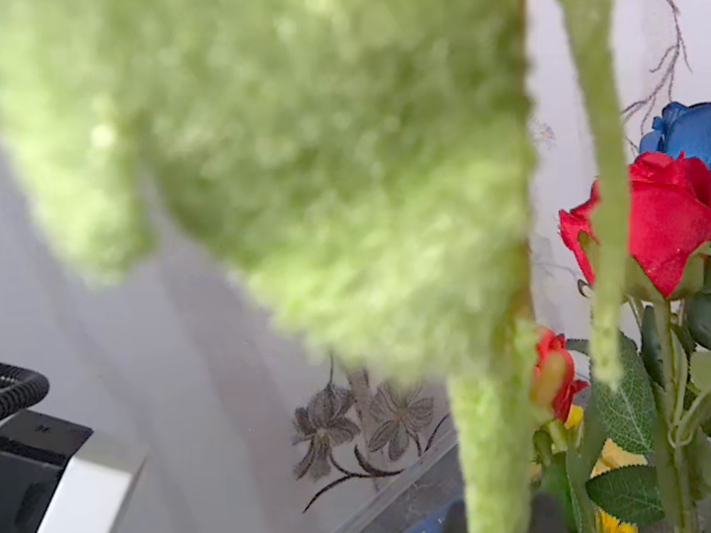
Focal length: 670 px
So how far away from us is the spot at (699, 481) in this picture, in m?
0.298 m.
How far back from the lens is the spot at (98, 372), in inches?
26.8 in.
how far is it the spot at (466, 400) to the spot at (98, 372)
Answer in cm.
65.0 cm.
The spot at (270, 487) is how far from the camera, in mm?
803 mm.
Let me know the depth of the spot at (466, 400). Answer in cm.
7.8 cm.
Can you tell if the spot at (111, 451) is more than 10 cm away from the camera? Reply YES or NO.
YES.
